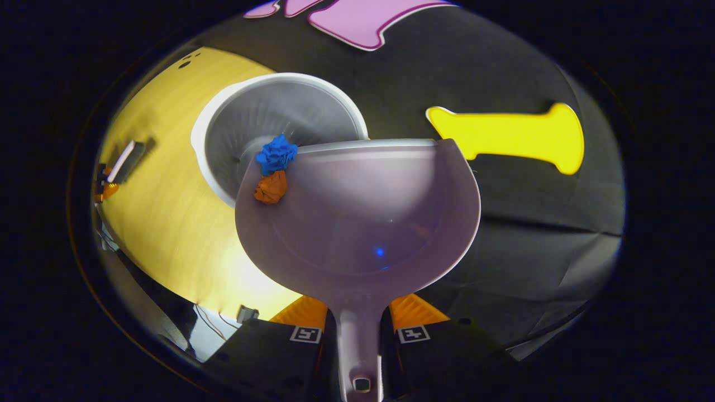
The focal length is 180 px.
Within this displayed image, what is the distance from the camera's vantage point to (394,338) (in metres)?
0.063

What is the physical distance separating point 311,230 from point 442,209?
0.125 meters

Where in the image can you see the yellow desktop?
(162, 213)

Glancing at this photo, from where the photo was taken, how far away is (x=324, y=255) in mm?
154

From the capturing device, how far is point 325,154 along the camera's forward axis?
169 millimetres

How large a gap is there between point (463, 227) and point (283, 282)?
14.2 centimetres

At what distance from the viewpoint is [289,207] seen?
0.545ft

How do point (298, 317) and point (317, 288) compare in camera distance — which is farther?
point (317, 288)

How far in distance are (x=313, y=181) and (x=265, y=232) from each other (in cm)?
7.3

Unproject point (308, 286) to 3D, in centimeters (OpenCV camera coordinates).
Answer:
(-3.7, 6.8, 11.7)

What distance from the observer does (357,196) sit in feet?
0.560

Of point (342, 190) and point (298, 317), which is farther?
point (342, 190)

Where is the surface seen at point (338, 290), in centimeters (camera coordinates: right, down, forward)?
(-1.5, 7.1, 11.8)

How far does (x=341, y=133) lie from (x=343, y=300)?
221 mm

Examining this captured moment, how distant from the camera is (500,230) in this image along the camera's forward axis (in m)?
0.348

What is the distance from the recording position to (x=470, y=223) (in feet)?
0.377

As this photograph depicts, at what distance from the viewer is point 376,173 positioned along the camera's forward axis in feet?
0.551

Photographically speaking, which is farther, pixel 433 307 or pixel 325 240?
pixel 325 240
